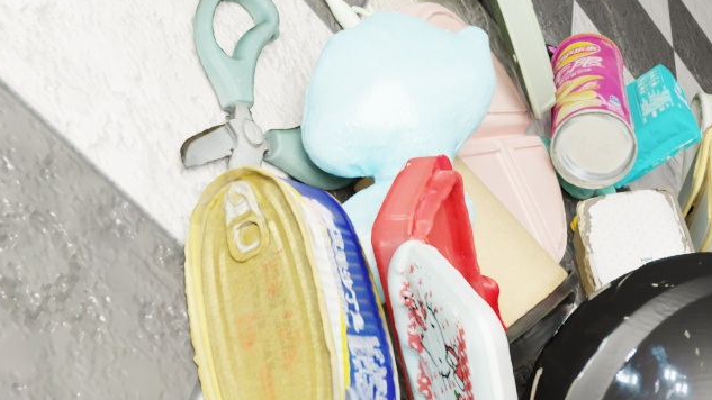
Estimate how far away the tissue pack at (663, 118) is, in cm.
100.4
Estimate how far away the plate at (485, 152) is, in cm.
75.8
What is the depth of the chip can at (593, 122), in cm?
91.0
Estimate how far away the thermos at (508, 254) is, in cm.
61.4
